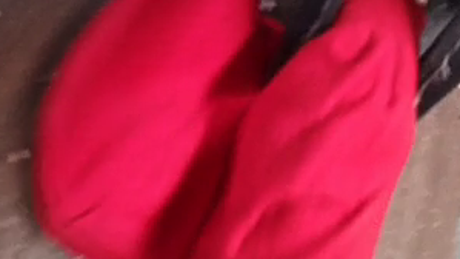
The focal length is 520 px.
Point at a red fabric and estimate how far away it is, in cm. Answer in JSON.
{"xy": [231, 191], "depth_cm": 9.5}
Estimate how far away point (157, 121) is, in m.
0.103
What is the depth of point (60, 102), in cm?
10.6
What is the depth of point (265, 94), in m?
0.107
